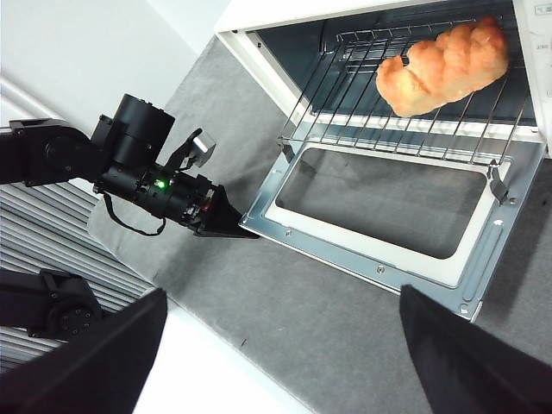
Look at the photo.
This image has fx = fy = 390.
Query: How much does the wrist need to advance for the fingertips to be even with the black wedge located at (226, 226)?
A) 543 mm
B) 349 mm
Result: B
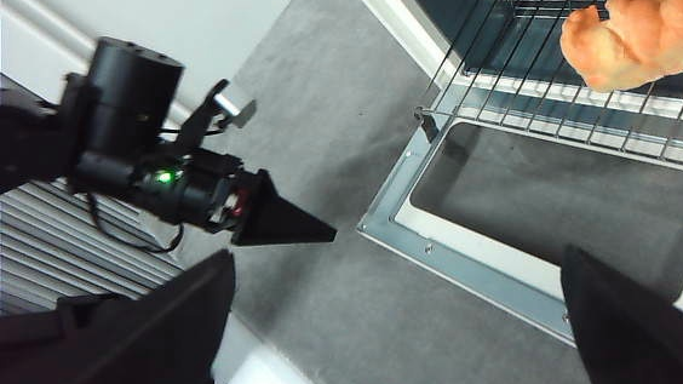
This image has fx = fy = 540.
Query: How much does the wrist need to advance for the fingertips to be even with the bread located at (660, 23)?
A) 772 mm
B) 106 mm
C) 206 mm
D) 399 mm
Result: C
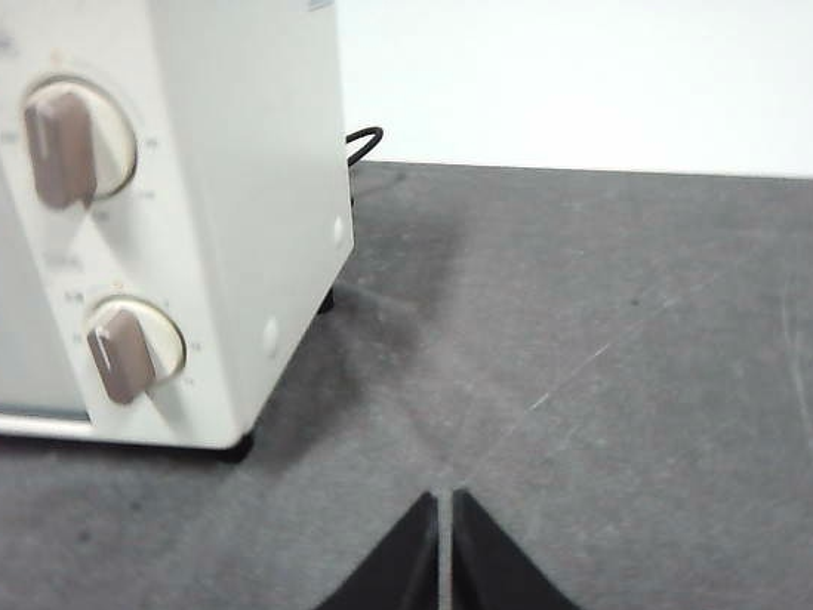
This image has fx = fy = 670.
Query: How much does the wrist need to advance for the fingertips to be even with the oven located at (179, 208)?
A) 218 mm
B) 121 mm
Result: B
